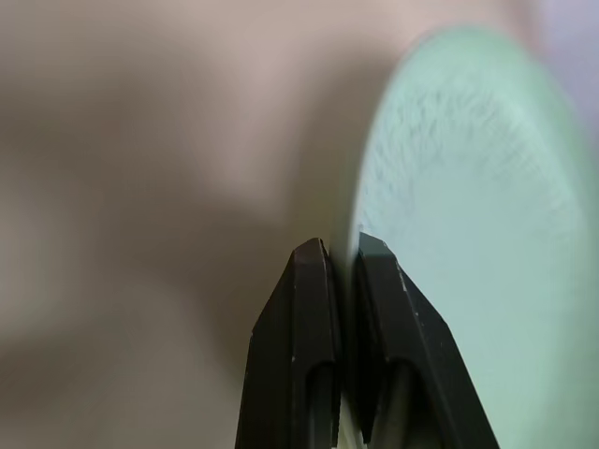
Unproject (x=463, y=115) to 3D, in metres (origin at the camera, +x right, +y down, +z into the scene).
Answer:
(0.069, -0.045, 0.150)

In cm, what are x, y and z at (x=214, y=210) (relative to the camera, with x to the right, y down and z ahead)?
(-2.4, -0.4, 11.0)

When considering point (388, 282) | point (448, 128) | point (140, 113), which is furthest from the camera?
point (448, 128)

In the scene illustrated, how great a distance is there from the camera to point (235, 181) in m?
0.117

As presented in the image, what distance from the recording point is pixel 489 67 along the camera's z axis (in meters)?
0.154

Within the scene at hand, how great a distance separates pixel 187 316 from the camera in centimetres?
9.8

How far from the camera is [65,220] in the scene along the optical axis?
88 mm

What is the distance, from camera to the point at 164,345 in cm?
9.3

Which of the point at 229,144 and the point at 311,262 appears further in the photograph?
the point at 229,144

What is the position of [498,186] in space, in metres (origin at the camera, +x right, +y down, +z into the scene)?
(0.093, -0.017, 0.167)

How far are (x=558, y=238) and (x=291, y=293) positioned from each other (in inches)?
7.29

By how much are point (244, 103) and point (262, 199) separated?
34 millimetres

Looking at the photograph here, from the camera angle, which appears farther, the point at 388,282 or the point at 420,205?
the point at 420,205

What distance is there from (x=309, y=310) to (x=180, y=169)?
0.062 m

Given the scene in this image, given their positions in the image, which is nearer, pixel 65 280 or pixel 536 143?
pixel 65 280

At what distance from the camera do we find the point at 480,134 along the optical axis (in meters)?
0.158

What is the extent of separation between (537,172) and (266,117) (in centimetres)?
14.5

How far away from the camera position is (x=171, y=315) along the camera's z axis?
0.314ft

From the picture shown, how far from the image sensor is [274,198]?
0.123 metres

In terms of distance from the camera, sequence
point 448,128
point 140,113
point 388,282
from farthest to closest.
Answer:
point 448,128 → point 140,113 → point 388,282

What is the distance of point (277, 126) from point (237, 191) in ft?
0.104

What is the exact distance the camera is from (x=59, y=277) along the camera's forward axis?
0.085 metres

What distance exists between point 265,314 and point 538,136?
18.2cm
